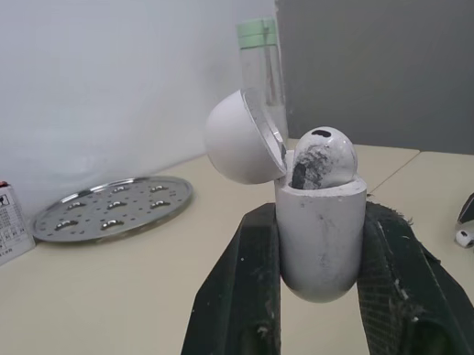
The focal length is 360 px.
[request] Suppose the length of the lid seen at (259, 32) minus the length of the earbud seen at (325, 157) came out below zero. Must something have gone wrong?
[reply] yes
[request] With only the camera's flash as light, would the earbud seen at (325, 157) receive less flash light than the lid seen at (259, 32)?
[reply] no
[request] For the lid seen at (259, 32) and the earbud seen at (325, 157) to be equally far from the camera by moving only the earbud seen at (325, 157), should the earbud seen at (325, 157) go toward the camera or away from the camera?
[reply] away from the camera
